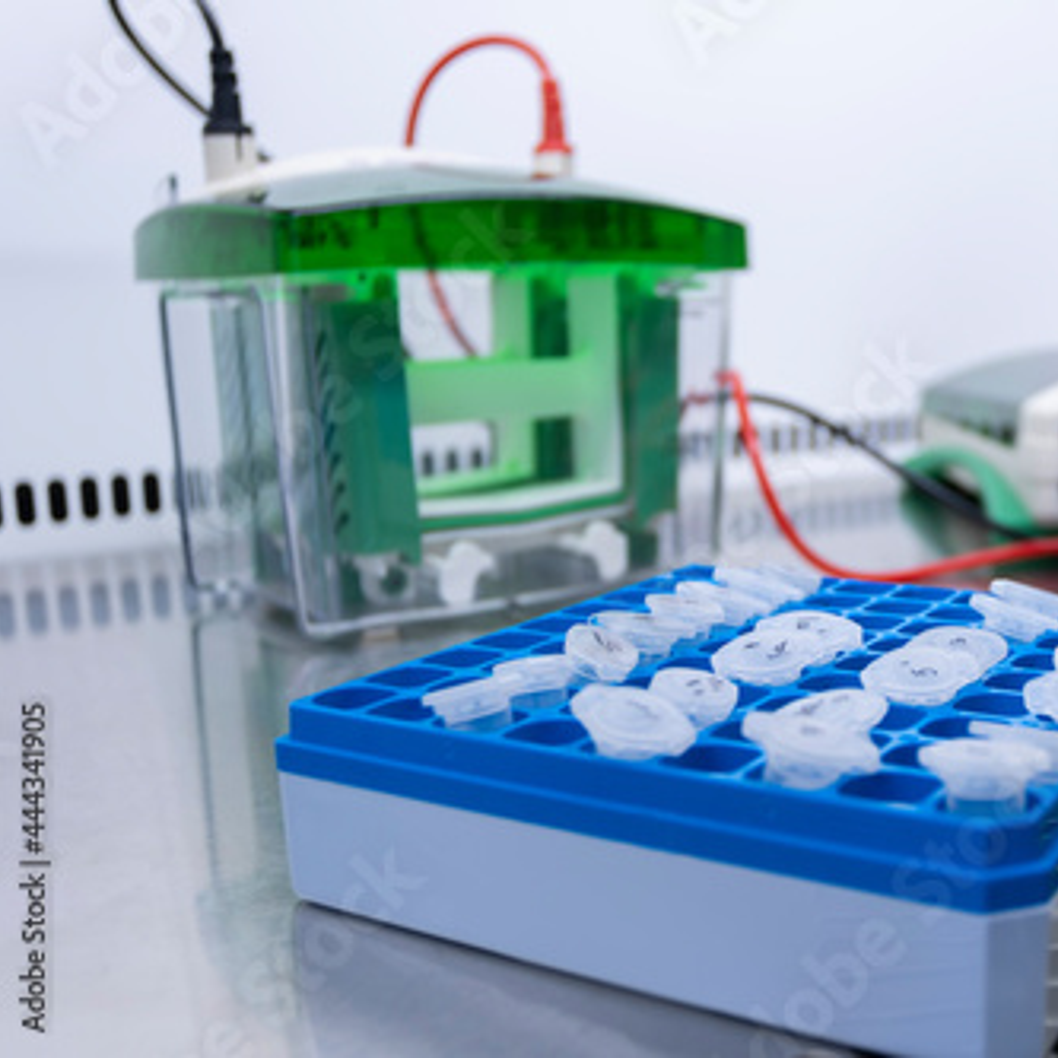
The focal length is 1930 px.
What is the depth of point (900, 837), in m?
0.388
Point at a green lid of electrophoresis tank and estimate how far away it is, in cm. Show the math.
Location: (420, 223)
Endpoints: (141, 223), (745, 230)
Size in the image = √((745 − 141)² + (230 − 223)²) = 604 px
True size ≈ 18.6 cm
Distance = focal length × true size / size in the image = 1930 × 18.6 / 604 = 59.4 cm
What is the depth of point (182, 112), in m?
0.721
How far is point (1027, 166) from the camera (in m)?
0.968
